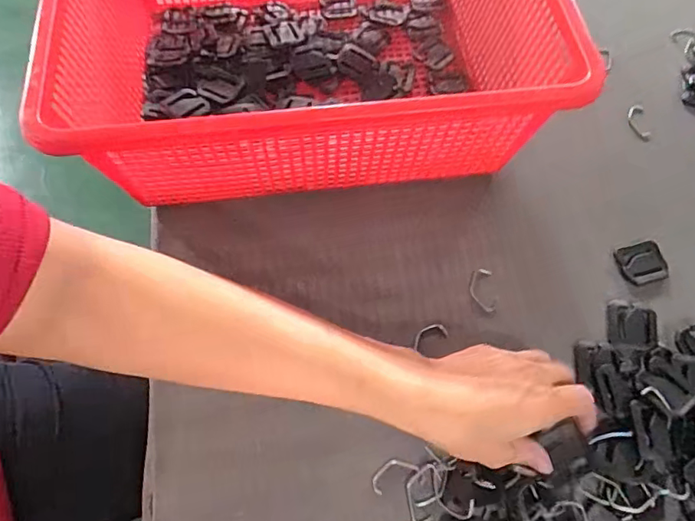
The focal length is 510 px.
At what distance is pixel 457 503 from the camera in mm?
332

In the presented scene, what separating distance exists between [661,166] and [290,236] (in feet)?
1.137

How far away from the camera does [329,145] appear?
36.1 cm

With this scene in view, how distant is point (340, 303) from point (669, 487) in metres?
0.254

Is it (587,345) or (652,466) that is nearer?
(652,466)

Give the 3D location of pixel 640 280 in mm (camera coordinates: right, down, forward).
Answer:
(238, 16, 413)

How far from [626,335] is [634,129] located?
21.5cm

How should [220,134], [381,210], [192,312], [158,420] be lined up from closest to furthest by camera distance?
[192,312], [220,134], [158,420], [381,210]

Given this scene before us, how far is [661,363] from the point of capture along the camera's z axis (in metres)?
0.374

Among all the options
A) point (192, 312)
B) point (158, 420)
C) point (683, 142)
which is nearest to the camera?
point (192, 312)

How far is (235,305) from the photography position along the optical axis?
28.3 centimetres

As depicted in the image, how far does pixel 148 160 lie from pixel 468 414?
0.265 meters

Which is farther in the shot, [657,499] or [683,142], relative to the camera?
[683,142]

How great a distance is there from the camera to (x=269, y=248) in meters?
0.412

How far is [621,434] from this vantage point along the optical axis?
35.2 cm

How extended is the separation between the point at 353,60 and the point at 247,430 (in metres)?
0.353

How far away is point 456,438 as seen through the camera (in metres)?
0.291

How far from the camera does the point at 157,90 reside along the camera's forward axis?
46.7 cm

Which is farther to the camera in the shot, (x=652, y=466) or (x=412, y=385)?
(x=652, y=466)

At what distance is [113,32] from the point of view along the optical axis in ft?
1.726

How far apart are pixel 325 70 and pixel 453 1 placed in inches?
6.97

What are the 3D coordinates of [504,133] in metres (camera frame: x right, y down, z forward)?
(0.119, -0.096, 0.385)

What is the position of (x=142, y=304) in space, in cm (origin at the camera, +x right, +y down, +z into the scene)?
(-11.0, 2.4, 27.1)
